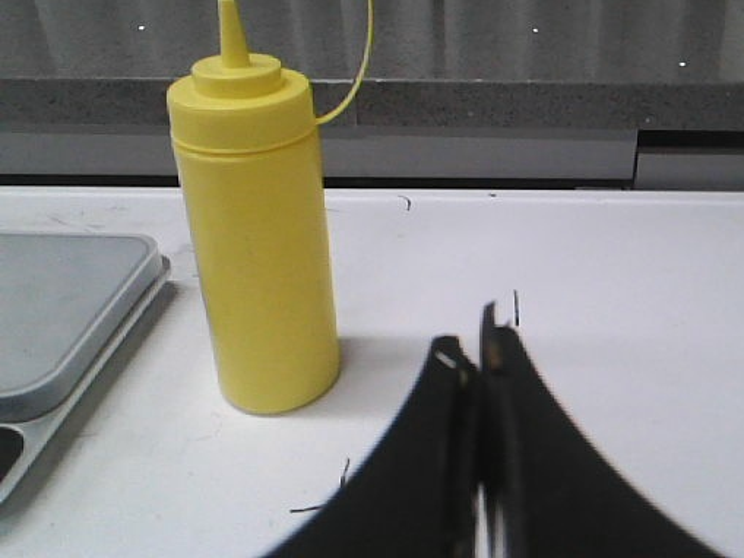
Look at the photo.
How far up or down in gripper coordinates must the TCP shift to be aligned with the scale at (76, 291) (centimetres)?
12.2 cm down
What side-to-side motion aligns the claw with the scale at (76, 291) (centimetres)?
21.8 cm to the left
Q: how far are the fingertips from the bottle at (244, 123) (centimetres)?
21.3 cm
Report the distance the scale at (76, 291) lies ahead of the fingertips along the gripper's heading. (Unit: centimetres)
25.6 cm
